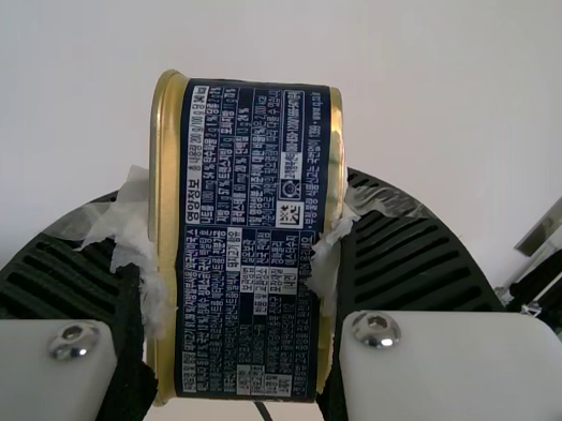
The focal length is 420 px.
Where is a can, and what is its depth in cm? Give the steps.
Location: (248, 181)
Opposite edges: (244, 398), (248, 83)
Span in pixels = sqrt((248 - 244)^2 + (398 - 83)^2) = 315 px
True span ≈ 7.9 cm
Depth = focal length * true span / span in pixels = 420 * 7.9 / 315 = 10.5 cm
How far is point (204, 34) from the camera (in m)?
0.579
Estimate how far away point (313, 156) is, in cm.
10.1
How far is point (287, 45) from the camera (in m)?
0.657
